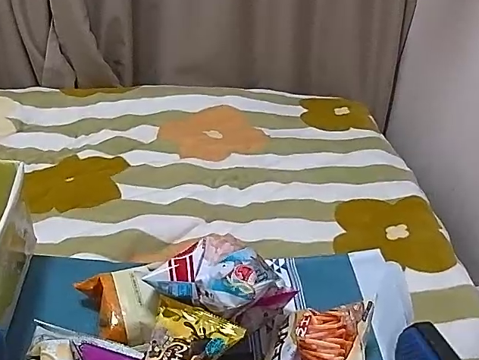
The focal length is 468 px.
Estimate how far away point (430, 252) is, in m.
0.788
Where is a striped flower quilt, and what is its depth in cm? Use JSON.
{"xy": [196, 168], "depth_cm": 102.9}
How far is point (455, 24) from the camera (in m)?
1.029
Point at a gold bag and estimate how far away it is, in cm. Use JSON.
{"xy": [196, 334], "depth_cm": 39.7}
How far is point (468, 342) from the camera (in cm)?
62.9
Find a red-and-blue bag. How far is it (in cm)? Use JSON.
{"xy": [217, 277], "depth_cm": 39.6}
